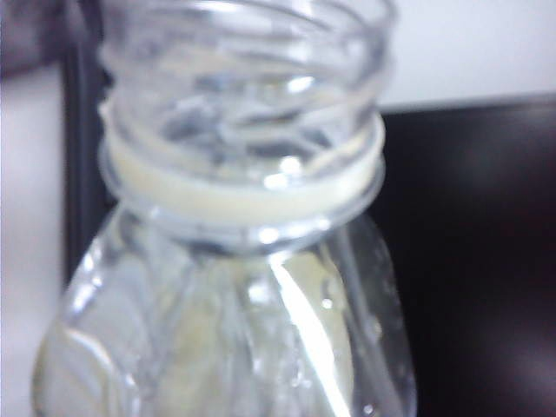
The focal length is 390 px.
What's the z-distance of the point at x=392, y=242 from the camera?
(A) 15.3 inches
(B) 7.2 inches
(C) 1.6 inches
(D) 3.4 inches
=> B
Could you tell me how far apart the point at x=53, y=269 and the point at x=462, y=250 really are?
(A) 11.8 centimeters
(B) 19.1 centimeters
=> B
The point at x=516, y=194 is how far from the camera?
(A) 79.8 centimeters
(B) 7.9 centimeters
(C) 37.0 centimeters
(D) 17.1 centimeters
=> D
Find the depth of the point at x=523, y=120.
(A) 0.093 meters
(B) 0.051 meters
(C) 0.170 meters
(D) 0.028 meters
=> C
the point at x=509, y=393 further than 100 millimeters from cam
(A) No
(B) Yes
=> B
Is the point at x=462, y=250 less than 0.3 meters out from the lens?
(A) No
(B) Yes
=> B
